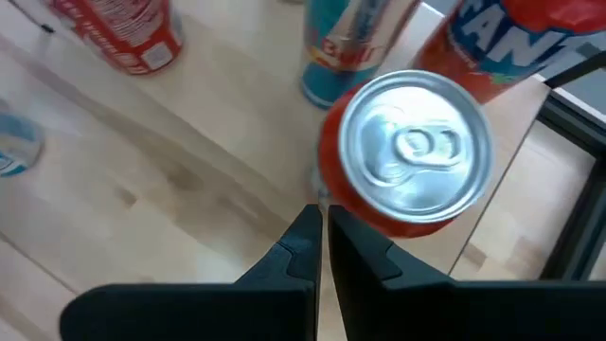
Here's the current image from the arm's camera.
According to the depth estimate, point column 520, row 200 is 277 millimetres from the camera.
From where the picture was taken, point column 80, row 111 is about 271 millimetres away.
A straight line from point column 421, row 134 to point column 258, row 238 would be 175 millimetres long.
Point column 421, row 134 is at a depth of 125 millimetres.
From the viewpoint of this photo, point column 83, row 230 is 253 millimetres away.
